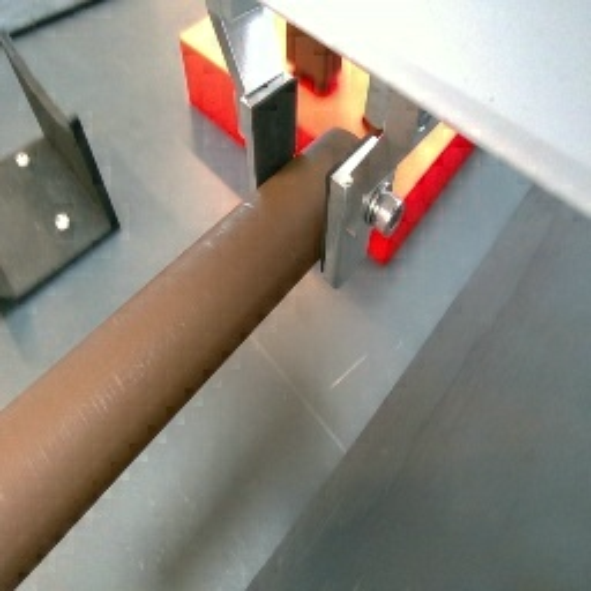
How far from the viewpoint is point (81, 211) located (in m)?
0.279

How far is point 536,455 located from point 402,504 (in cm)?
5.3

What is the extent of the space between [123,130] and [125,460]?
0.986 feet

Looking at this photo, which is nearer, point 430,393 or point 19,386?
point 430,393

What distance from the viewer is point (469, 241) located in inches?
10.97

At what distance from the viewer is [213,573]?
0.179 metres

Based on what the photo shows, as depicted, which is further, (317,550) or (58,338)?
(58,338)

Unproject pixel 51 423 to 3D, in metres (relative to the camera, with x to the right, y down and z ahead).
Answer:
(-0.061, 0.025, 0.092)

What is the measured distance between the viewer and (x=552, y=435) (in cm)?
13.4

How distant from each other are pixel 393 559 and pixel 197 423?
0.123 m

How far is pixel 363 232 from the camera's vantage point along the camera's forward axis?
0.407 ft

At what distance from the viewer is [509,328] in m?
0.192

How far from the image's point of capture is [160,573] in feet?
0.585

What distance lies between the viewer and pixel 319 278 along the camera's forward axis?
261mm

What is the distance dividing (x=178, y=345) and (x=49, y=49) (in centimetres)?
43.6

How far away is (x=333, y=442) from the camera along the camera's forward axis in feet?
0.685

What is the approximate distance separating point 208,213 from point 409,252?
15.9 cm

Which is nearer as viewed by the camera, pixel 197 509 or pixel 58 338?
pixel 197 509

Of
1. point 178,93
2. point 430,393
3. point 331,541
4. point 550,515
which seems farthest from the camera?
point 178,93

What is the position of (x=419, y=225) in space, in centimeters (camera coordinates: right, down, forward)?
(10.3, -4.2, 28.5)

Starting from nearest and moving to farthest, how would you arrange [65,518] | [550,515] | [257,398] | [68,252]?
[65,518], [550,515], [257,398], [68,252]

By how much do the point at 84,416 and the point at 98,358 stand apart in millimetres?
12

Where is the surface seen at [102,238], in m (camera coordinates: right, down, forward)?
(-0.141, -0.032, 0.271)
